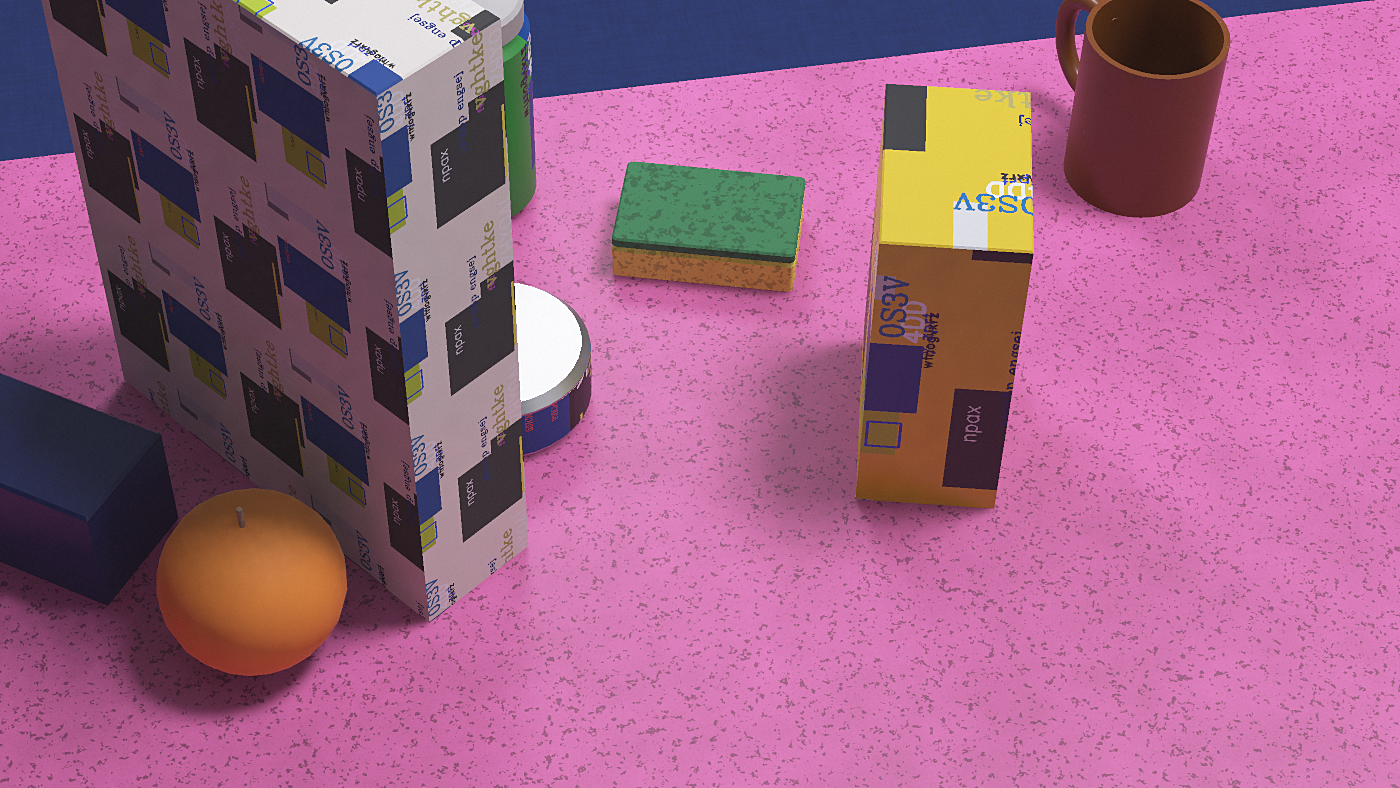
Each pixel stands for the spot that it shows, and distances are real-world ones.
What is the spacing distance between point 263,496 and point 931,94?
32.3 cm

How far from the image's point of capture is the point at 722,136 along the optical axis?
50.24 inches

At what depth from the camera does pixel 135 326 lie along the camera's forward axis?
3.640 feet

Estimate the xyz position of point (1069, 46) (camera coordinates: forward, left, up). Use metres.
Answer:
(1.270, -0.186, 0.175)

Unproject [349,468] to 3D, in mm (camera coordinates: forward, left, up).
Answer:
(1032, 143, -30)

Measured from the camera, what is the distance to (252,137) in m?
0.932

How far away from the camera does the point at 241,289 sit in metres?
1.011

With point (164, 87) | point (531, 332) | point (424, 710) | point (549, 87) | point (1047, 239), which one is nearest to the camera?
point (164, 87)

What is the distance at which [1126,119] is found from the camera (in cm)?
119.8

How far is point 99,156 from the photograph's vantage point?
3.404 feet

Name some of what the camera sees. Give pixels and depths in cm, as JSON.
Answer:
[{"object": "mug", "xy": [1137, 114], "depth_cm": 119.3}, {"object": "sponge", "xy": [708, 226], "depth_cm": 119.3}]

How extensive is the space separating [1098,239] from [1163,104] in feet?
0.254

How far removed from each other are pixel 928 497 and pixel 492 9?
0.973ft

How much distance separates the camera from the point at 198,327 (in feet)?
3.483

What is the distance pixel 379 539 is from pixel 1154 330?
15.09 inches

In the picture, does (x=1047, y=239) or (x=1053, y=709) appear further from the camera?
(x=1047, y=239)

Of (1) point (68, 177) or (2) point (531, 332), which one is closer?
(2) point (531, 332)

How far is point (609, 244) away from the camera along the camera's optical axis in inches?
48.06
